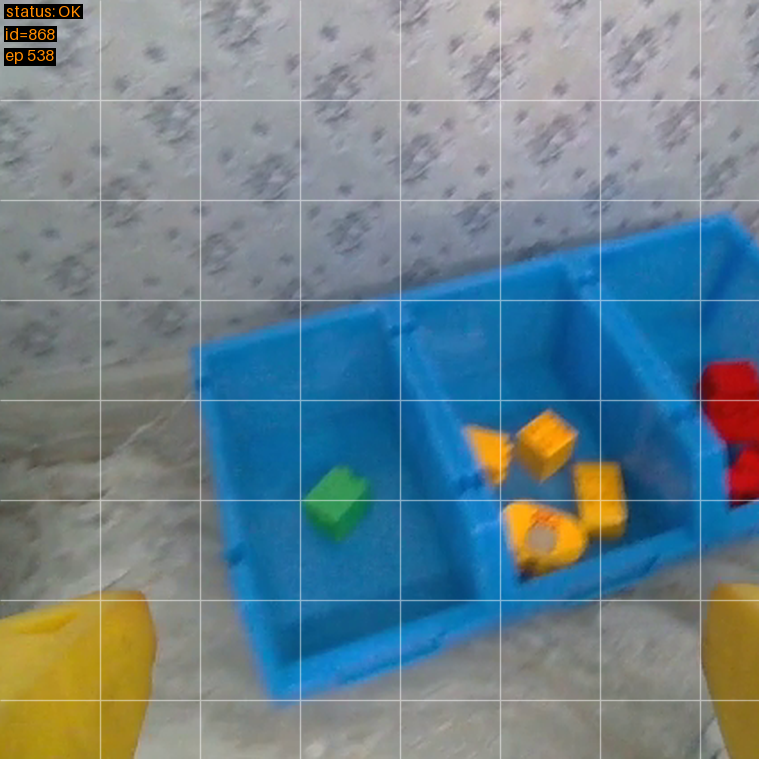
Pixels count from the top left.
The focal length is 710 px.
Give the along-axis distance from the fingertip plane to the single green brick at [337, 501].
Around 13.9 inches forward.
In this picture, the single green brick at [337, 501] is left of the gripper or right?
Going by the photo, left.
